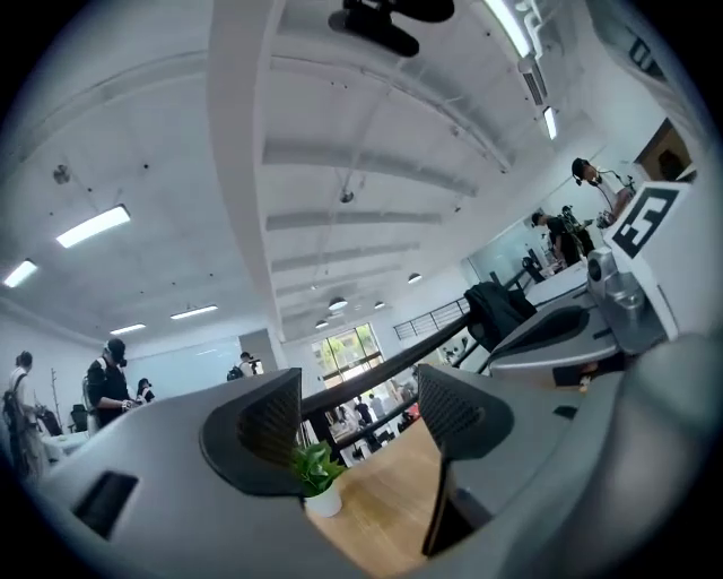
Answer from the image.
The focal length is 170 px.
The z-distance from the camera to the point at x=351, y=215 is 157in.
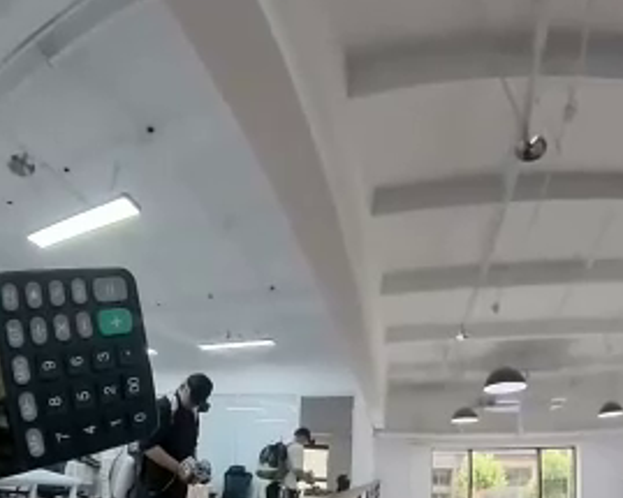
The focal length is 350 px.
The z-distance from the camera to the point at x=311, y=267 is 75in.
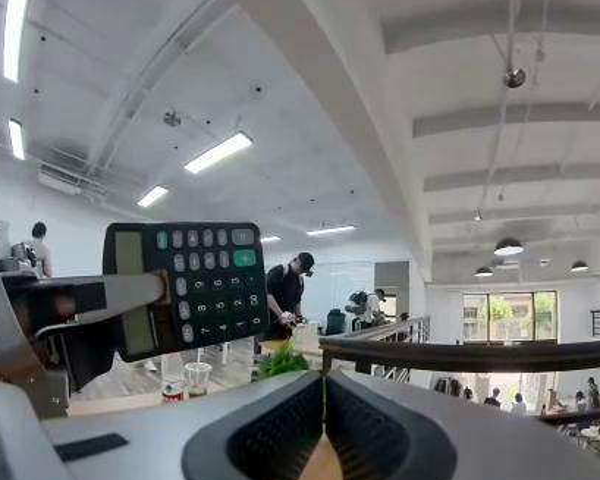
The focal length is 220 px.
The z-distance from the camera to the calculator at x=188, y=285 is 7in.
